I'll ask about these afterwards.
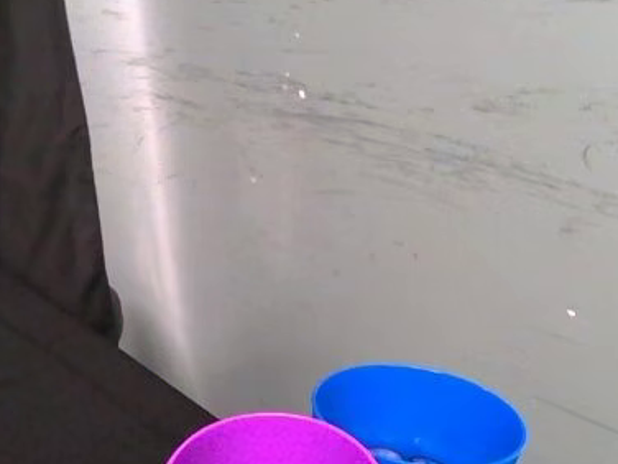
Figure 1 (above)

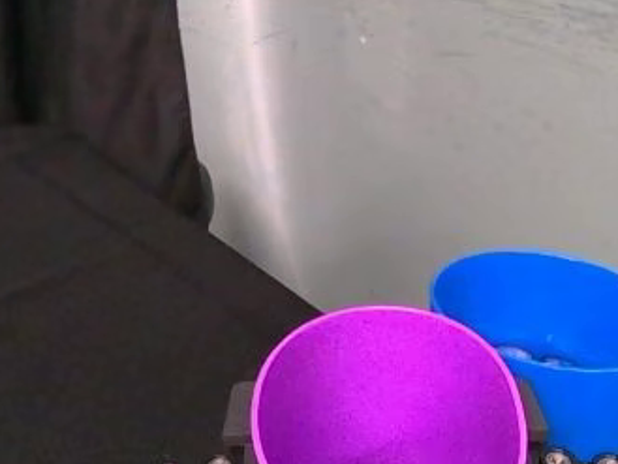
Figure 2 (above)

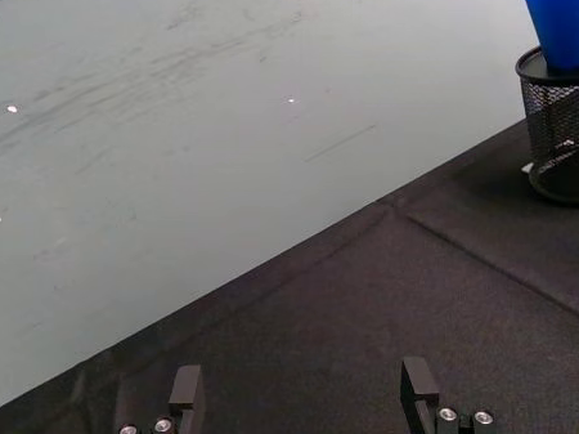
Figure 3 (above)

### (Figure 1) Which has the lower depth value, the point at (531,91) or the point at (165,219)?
The point at (531,91) is closest.

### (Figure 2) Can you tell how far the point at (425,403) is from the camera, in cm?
The depth is 16.8 cm.

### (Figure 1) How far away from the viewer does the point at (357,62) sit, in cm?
Estimated at 65.4 cm.

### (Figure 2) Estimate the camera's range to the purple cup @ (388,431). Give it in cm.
It's about 17.4 cm away.

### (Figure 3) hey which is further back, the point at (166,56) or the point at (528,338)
the point at (166,56)

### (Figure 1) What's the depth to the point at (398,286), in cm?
That's 68.6 cm.

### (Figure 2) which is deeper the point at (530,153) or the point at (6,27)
The point at (6,27) is the farther one.

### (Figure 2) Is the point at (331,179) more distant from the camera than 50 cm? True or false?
True.

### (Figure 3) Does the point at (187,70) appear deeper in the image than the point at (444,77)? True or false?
False.

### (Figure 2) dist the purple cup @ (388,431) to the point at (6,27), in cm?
I get 74.2 cm.

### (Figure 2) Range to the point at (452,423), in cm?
Approximately 16.6 cm.

